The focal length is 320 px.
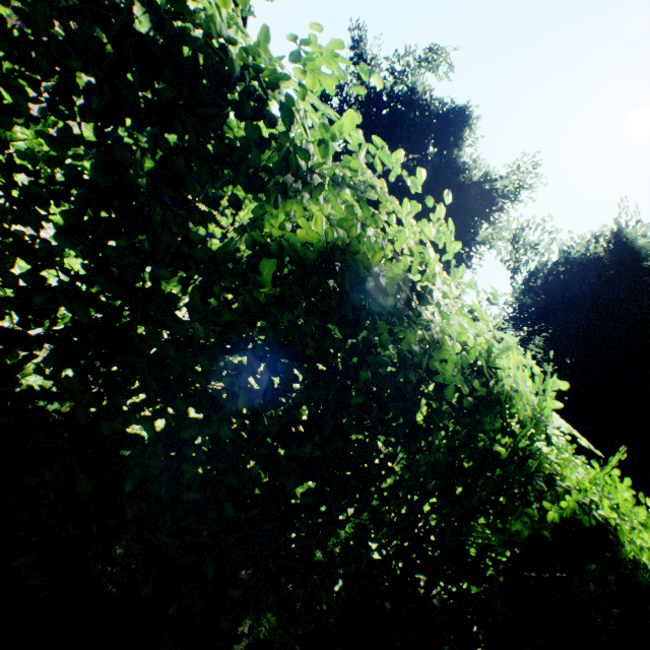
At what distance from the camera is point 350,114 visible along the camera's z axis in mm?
976

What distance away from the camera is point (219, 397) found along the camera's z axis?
1.39 m

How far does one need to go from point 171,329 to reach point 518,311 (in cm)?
3227

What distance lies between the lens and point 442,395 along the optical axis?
5.28 ft

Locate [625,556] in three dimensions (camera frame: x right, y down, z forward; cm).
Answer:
(273, 210, 295)

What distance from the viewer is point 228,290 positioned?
1.33 metres

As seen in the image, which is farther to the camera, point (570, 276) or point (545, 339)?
point (545, 339)

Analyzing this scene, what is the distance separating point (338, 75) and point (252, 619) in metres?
2.31

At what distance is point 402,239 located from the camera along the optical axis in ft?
4.22

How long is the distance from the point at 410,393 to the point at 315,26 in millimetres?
1373

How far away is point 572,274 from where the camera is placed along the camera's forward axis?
20703 mm

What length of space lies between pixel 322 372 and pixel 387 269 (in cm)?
48

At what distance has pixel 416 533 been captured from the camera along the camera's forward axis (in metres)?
2.43

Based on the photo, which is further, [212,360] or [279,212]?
[212,360]

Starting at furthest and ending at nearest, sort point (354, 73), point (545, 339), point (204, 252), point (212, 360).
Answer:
point (354, 73)
point (545, 339)
point (212, 360)
point (204, 252)

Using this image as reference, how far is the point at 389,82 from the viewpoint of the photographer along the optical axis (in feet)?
113

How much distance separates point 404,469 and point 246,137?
1.49 m

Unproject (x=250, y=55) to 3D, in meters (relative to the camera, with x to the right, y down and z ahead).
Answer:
(-0.22, -0.81, 0.98)

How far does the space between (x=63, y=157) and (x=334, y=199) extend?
85 cm

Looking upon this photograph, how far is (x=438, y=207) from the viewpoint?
1324 millimetres

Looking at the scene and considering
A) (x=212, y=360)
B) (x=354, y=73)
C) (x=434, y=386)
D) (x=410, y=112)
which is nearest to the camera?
(x=212, y=360)

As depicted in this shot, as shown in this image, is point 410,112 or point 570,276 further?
point 410,112

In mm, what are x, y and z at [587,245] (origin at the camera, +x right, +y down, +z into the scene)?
(15462, -4695, 19141)
